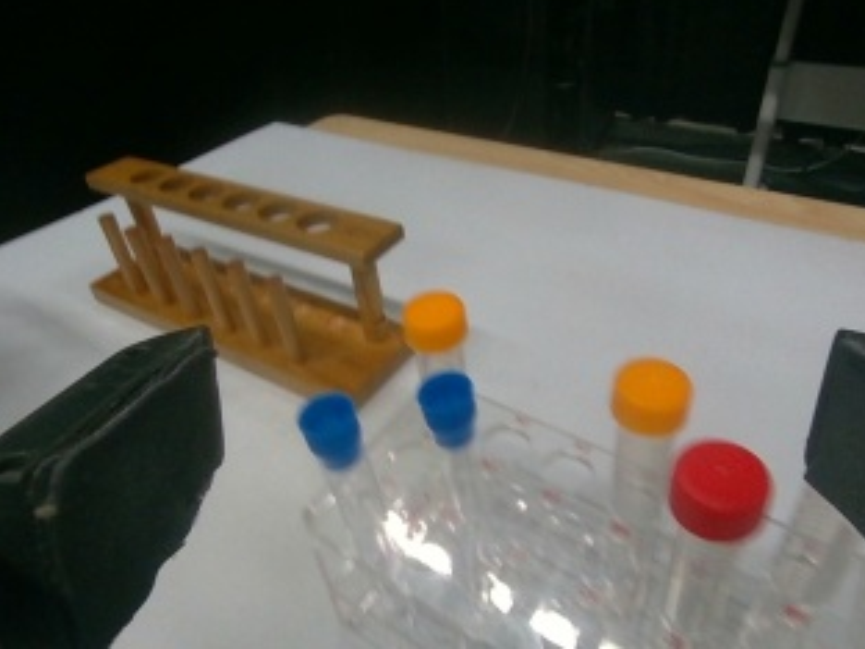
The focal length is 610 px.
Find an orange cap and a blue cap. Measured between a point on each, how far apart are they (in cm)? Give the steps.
Orange cap: pixel (652, 386), depth ≈ 16.2 cm
Blue cap: pixel (444, 392), depth ≈ 17.2 cm
Difference in the image plane ≈ 5.6 cm
Depth difference = 17.2 − 16.2 = 1.0 cm
Straight-line distance = √(difference in the image plane² + depth difference²) = √(5.6² + 1.0²) = 5.7 cm
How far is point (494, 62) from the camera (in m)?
1.59
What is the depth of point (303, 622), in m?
0.24
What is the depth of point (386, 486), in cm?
20.4
